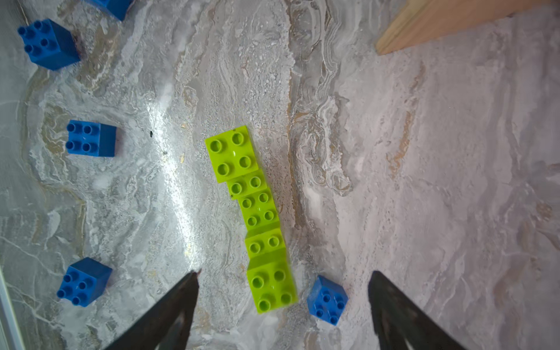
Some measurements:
the lime-green lego at [228, 146] grip opening = 3.1cm
